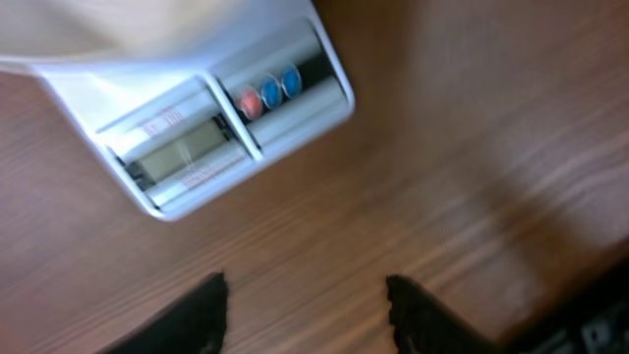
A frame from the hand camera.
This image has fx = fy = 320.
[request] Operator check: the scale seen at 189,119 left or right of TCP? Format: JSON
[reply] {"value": "left"}
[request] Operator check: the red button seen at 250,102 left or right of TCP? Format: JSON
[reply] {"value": "left"}
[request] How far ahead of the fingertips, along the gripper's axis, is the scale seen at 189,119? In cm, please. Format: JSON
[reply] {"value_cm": 11.5}
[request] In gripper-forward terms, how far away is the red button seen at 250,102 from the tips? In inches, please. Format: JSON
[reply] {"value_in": 5.0}
